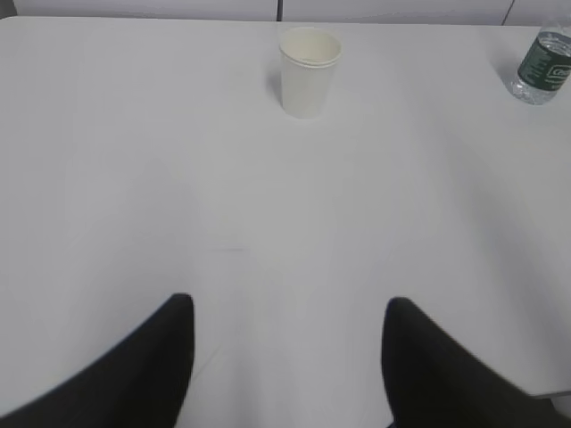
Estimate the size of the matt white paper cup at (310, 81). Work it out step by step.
Actual size ≈ 10.3 cm
Edges: (310, 28), (310, 118)
Size in the image = 118 - 28 = 90 px
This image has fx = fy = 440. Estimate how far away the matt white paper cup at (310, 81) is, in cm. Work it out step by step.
Distance = focal length × actual size / size in the image = 440 × 10.3 / 90 = 50.4 cm
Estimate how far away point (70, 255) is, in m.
0.385
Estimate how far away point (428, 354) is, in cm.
8.9
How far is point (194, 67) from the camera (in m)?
0.584
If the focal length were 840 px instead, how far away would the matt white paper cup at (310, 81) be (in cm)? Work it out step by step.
Distance = focal length × actual size / size in the image = 840 × 10.3 / 90 = 96.1 cm
